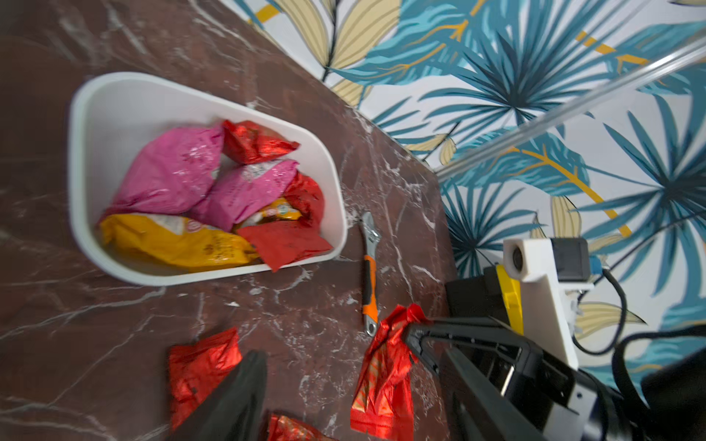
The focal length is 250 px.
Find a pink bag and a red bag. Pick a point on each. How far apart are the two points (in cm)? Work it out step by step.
Pink bag: at (173, 172), depth ≈ 22.1 cm
Red bag: at (381, 409), depth ≈ 18.7 cm
Difference across the image ≈ 25.3 cm
Depth difference = 22.1 - 18.7 = 3.4 cm
Straight-line distance = √(difference across the image² + depth difference²) = √(25.3² + 3.4²) = 25.5 cm
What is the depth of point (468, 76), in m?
0.572
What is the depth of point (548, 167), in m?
0.682
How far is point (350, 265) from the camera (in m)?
0.408
